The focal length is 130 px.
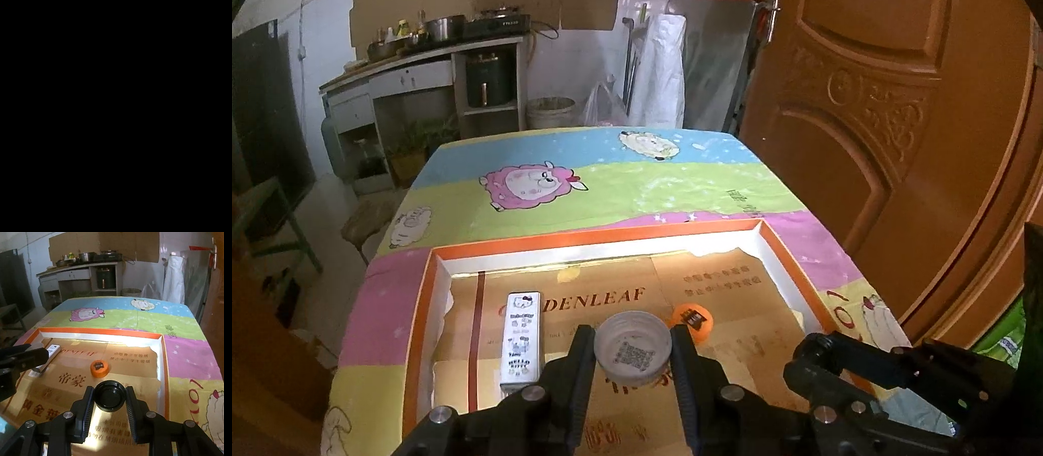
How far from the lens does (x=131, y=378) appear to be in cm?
20.1

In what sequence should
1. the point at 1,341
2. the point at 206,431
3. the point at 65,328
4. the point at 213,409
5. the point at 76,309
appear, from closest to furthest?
the point at 206,431
the point at 213,409
the point at 65,328
the point at 76,309
the point at 1,341

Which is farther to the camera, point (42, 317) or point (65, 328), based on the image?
point (42, 317)

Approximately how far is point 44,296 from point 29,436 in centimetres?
219.0

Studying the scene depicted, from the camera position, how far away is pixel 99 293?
1.642 meters

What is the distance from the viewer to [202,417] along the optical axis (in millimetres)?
136

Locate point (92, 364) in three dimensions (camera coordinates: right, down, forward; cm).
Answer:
(-3.2, 3.4, 20.9)

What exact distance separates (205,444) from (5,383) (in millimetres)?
123

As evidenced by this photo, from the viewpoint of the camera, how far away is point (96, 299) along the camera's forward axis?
1.711 ft

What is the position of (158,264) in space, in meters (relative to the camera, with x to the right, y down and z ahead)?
(0.670, -1.169, 1.556)

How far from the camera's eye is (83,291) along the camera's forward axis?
1840 millimetres

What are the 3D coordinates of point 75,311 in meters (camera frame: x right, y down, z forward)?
(-0.128, -0.116, 0.438)

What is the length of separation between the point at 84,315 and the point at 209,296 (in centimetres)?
90.2

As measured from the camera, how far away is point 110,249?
1.575 m

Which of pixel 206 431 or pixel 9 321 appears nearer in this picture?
pixel 206 431

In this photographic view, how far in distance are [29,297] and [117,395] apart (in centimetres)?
300.2

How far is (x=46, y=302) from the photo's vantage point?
1876 millimetres

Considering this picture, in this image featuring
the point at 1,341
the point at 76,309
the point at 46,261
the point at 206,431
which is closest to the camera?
the point at 206,431

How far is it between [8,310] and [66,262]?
37.29 inches

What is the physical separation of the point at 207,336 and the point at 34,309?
2.947 metres

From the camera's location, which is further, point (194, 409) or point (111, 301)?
point (111, 301)

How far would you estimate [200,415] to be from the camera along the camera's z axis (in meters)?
0.140

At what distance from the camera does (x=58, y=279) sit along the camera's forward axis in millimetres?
1524
